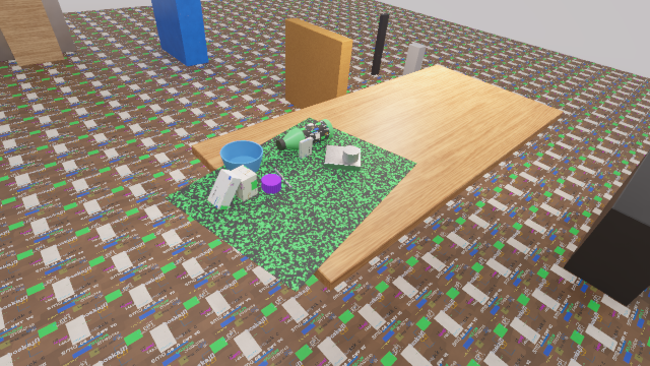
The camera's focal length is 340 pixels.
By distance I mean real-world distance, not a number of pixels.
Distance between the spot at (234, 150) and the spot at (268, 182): 15.9 centimeters
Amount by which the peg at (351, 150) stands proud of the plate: 2.7 centimeters
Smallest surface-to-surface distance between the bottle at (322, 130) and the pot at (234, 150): 5.3 centimeters
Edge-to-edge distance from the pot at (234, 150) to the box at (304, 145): 9.6 centimeters
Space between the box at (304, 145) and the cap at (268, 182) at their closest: 11.6 centimeters
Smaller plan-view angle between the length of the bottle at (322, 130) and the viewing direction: 47°
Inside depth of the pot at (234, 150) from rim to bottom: 4.0 centimeters
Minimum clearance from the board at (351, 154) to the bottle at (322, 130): 2.4 centimeters
